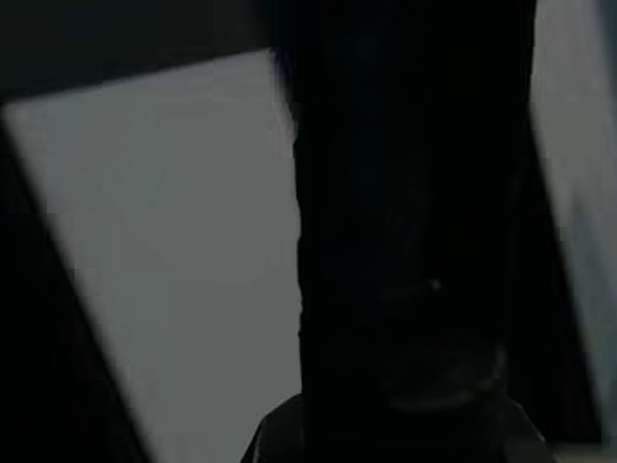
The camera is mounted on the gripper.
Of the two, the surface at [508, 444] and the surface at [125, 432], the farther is the surface at [125, 432].
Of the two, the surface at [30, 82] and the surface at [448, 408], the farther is the surface at [30, 82].
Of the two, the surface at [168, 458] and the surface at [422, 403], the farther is the surface at [168, 458].
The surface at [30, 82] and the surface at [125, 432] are 11 inches apart.
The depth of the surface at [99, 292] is 23 inches.
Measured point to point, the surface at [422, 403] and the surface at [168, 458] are 23 inches apart.
